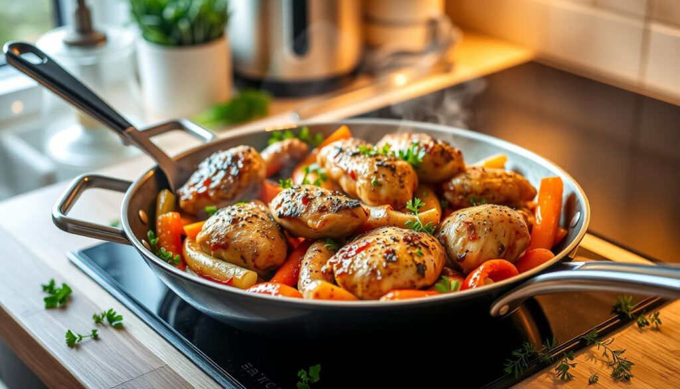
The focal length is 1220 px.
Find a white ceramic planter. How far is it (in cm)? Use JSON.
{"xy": [183, 78], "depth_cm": 127.6}
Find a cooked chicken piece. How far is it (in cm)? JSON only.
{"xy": [387, 262], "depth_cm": 78.0}
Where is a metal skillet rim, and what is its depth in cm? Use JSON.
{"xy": [365, 302], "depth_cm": 74.9}
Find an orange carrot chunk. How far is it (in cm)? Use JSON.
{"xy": [547, 213], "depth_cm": 89.0}
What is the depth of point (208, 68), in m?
1.28
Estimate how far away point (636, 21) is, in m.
1.26
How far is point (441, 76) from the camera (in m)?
1.34
